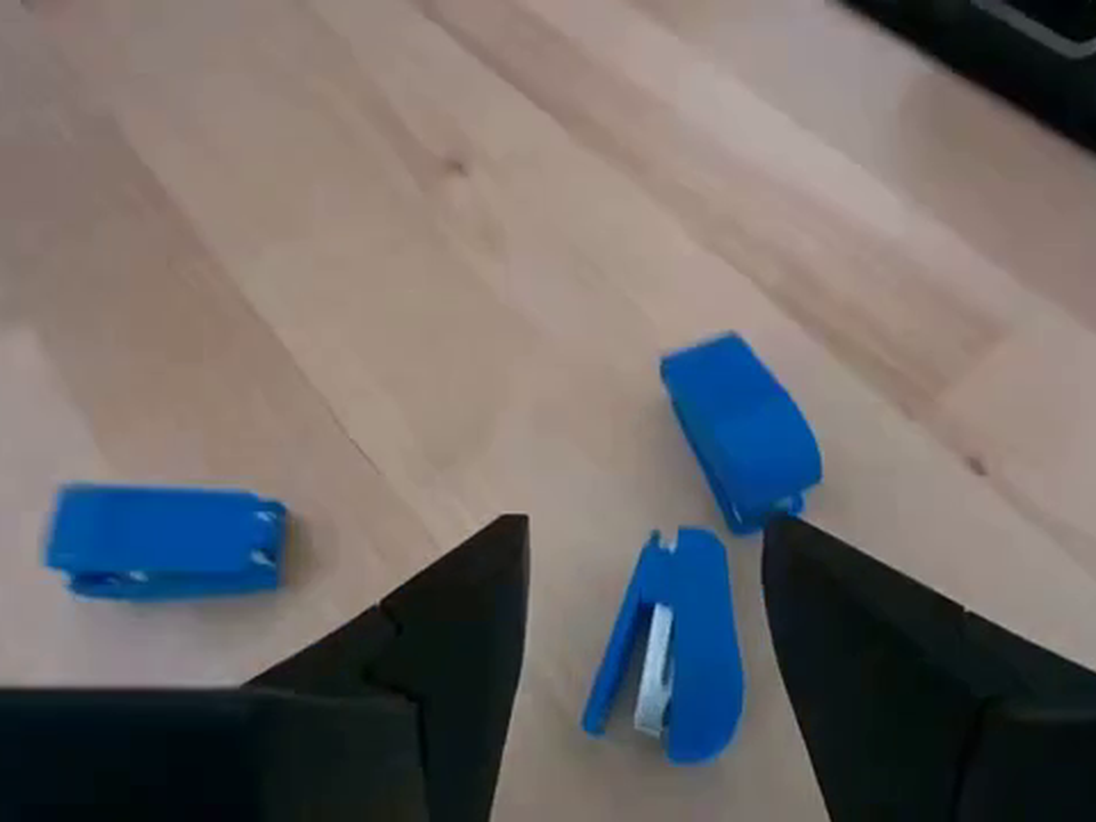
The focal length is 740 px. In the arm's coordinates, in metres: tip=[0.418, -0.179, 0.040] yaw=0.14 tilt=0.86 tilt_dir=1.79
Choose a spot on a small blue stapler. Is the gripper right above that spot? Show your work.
Small blue stapler: pixel (672, 647)
Where the gripper would land: (646, 594)
Gap right in the picture ≈ 0.005 m
Gap up in the picture ≈ -0.010 m
Picture right, in the arm's axes = (cos(yaw), sin(yaw)) = (cos(0.14), sin(0.14)) = (0.990, 0.140)
Picture up, in the arm's axes = (-sin(yaw), cos(yaw)) = (-0.140, 0.990)
Move = gap right * picture right + gap up * picture up = 0.005 * (0.990, 0.140) + (-0.010) * (-0.140, 0.990) = (0.006, -0.009) m
Target = tip + move = (0.418, -0.179) + (0.006, -0.009) = (0.424, -0.188) m
Length of the move = sqrt(0.006^2 + (-0.009)^2) = 0.011 m
Lined up (within 0.02 m)? 0.011 < 0.02, so yes
